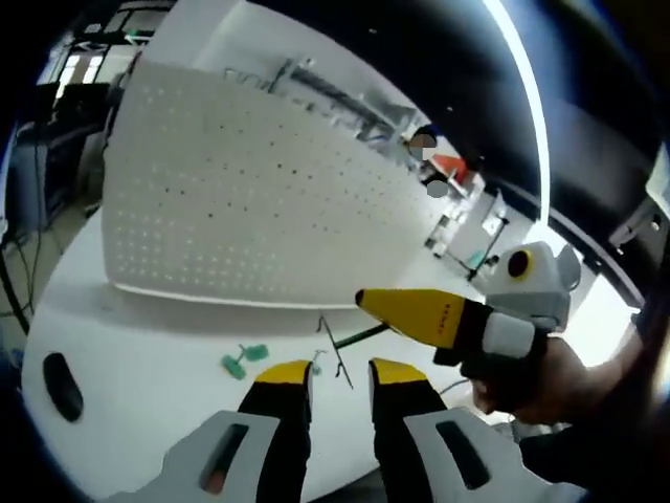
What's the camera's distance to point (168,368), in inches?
8.8
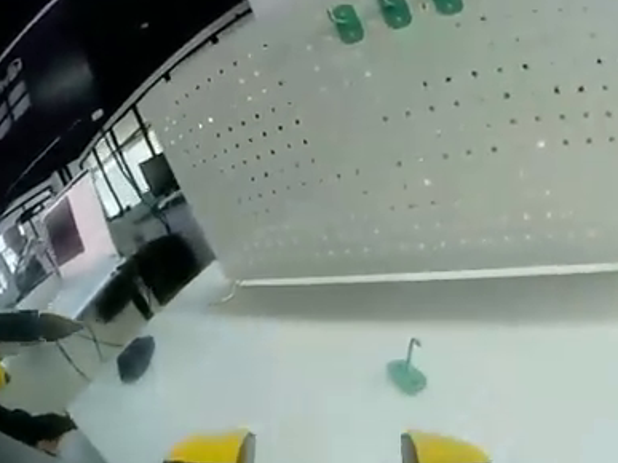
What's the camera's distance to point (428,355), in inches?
11.5
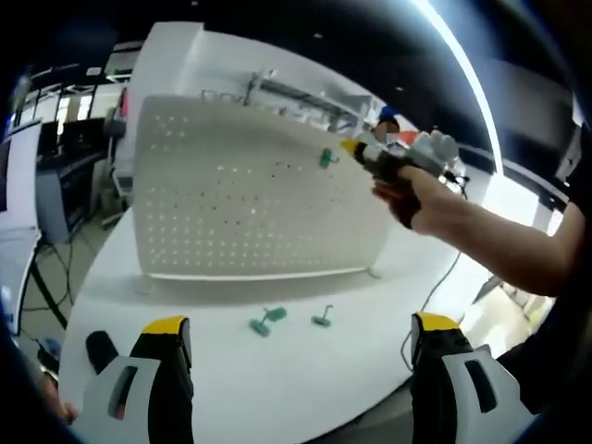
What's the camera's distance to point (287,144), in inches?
13.6
